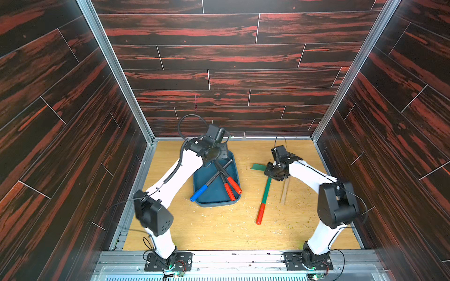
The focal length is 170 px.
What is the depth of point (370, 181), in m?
0.781
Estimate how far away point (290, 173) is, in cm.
67.7
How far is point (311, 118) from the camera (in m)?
1.134
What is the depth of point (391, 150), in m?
0.681
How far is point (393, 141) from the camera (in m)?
0.674
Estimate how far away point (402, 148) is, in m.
0.642
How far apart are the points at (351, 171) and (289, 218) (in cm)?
41.3
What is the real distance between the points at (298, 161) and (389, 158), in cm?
37.4
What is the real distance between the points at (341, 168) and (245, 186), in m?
0.559
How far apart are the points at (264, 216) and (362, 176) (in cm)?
50.5
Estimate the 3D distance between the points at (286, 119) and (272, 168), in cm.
45.6
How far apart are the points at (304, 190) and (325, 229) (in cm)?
45.6
